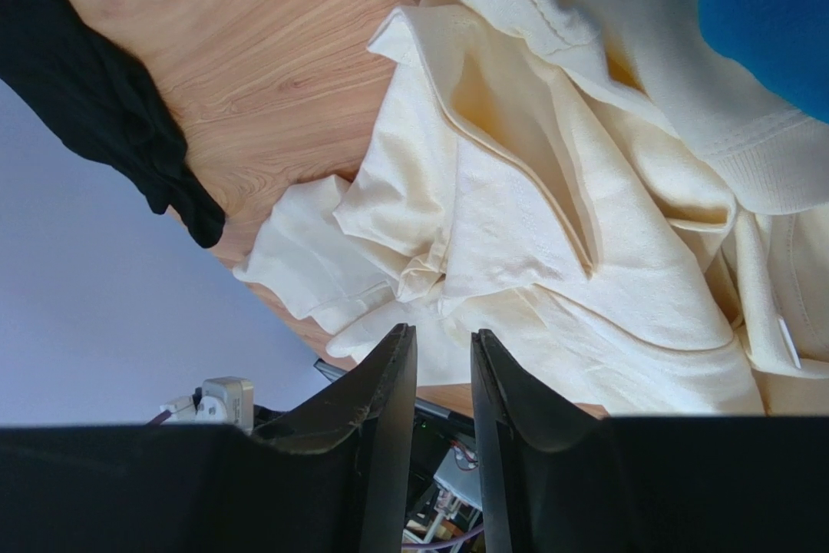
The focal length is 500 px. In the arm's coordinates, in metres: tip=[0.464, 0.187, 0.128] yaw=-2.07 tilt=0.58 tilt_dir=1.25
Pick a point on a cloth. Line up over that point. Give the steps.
Cloth: at (84, 85)
Going straight down, the gripper lands at: (578, 141)
Gap right in the image: about -0.421 m
Gap up in the image: about -0.119 m (measured parallel to the ground, though from here the point appears above the landing spot)
Image right, in the arm's axes = (cos(yaw), sin(yaw)) = (cos(-2.07), sin(-2.07)) = (-0.479, -0.878)
Image up, in the arm's axes = (-sin(yaw), cos(yaw)) = (0.878, -0.479)
Move = gap right * image right + gap up * image up = -0.421 * (-0.479, -0.878) + (-0.119) * (0.878, -0.479) = (0.097, 0.427) m
Target = tip + move = (0.464, 0.187) + (0.097, 0.427) = (0.561, 0.614) m
Length of the move = sqrt(0.097^2 + 0.427^2) = 0.438 m
Lined up before the move (within 0.02 m)? 0.438 >= 0.02, so no
